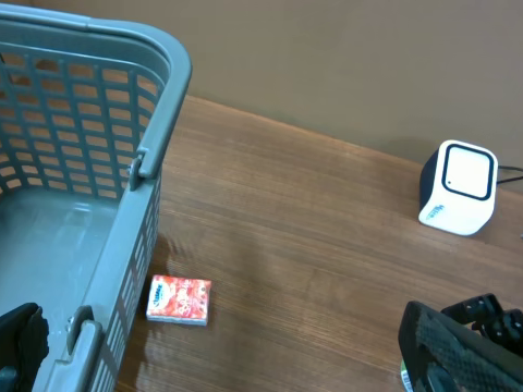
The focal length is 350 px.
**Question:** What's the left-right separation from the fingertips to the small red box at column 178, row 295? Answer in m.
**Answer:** left by 0.056

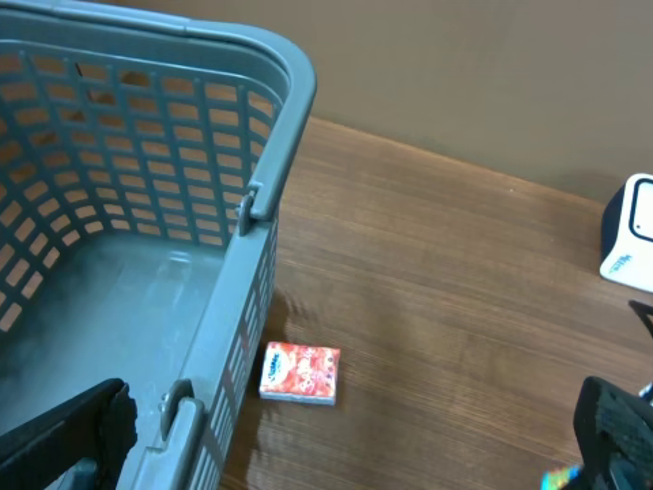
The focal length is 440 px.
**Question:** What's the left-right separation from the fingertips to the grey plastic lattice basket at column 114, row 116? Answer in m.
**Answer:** left by 0.206

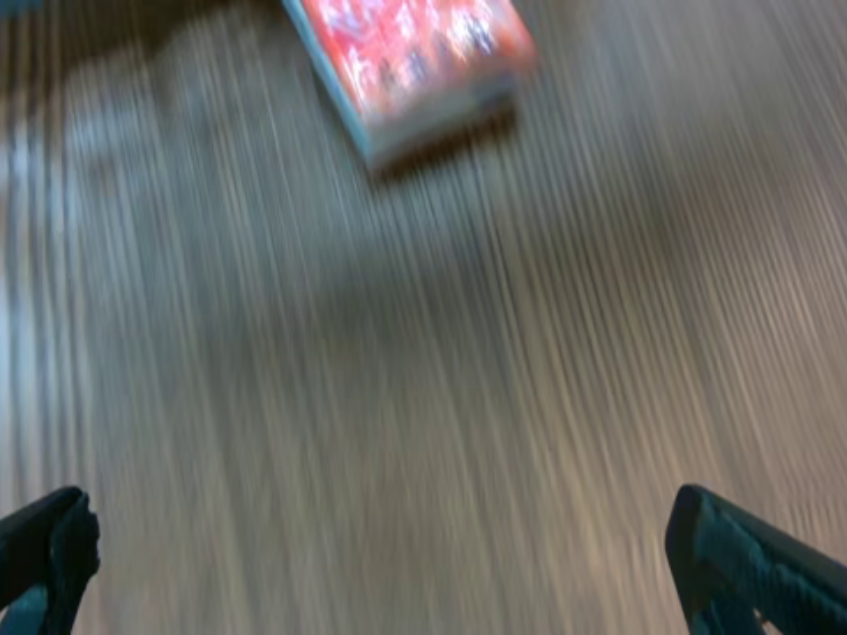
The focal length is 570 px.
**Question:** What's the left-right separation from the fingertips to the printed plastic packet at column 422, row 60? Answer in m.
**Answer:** right by 0.011

